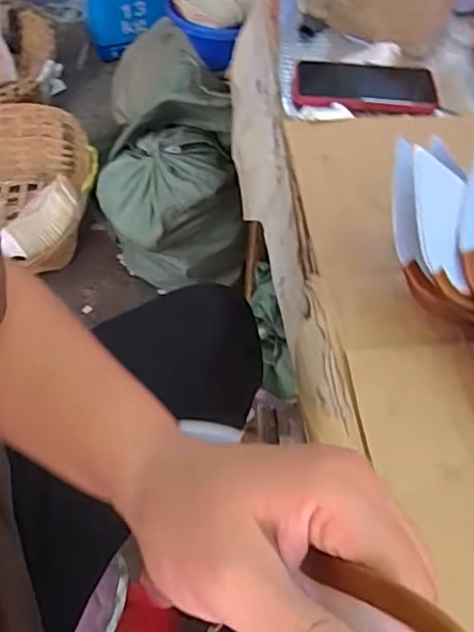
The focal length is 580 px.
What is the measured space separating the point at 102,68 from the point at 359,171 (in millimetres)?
1641

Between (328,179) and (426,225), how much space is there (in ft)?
0.676

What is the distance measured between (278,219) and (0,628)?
0.463 meters

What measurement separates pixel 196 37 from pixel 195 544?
1031mm

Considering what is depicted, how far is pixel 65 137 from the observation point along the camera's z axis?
5.010 feet

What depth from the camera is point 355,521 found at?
19.1cm

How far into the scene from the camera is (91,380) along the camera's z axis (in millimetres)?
280

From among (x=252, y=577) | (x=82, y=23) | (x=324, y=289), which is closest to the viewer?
(x=252, y=577)

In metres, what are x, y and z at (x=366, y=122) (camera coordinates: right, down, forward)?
(0.143, -0.218, 0.620)

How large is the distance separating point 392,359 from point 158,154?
0.846 metres

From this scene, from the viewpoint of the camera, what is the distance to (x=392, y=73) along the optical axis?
0.661 meters

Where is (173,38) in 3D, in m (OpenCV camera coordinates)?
(-0.166, -0.739, 1.458)

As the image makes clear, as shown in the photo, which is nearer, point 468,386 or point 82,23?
point 468,386

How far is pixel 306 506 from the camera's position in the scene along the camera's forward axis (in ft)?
0.641

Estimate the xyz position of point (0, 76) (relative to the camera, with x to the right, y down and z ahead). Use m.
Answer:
(-0.794, -0.819, 1.877)

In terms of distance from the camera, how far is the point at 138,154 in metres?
1.217

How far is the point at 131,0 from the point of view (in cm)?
184.2

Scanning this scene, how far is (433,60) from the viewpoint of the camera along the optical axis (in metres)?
0.705

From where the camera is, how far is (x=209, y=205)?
1111mm

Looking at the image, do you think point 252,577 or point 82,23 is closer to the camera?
point 252,577

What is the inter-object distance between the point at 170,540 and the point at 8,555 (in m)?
0.301

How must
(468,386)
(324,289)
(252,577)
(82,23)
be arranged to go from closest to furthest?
(252,577), (468,386), (324,289), (82,23)
